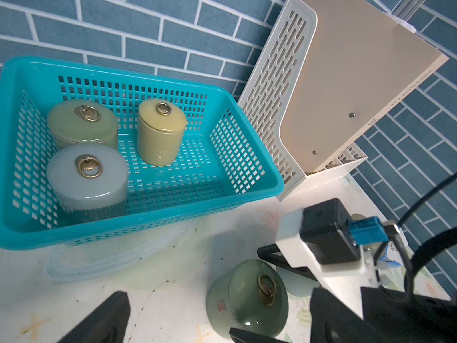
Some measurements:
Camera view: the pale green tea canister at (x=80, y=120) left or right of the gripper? left
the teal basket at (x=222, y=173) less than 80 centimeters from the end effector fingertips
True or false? true
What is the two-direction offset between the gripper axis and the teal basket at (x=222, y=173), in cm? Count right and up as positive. (0.8, -8.6)
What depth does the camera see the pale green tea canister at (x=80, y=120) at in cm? 25.0
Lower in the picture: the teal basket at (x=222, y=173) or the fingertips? the fingertips
